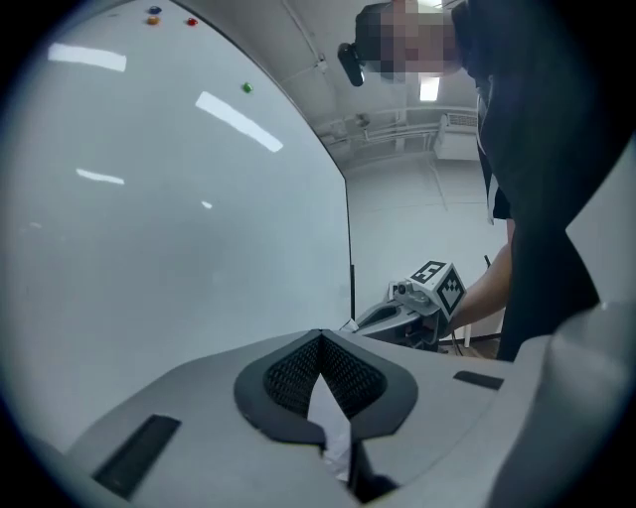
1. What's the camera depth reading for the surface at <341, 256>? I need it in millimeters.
735 mm
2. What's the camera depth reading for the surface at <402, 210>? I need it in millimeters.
2172 mm
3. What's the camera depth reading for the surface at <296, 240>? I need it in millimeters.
404 mm
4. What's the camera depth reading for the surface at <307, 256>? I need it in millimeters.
450 mm
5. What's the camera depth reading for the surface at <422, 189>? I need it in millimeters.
2081 mm
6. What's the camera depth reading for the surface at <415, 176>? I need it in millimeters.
2139 mm
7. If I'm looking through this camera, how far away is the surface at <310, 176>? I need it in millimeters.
508 mm
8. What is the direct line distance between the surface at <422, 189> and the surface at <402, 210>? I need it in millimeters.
546 mm
